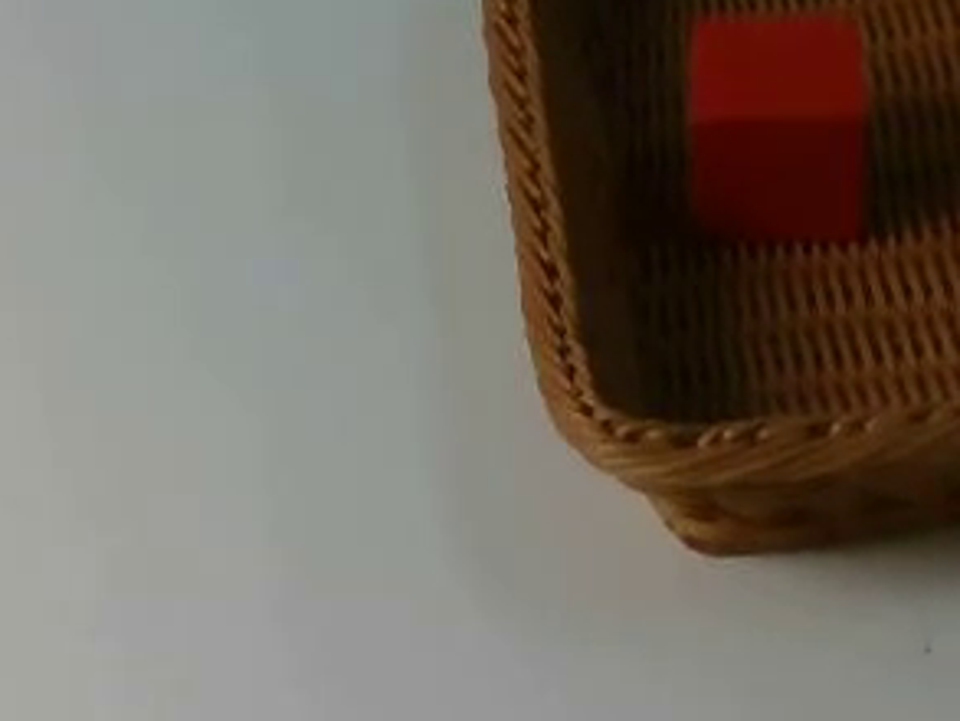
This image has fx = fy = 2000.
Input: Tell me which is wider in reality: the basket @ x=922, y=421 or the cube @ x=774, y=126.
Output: The basket.
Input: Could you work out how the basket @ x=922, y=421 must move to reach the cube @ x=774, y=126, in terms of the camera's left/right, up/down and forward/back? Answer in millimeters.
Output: Left 21 mm; up 75 mm; forward 97 mm.
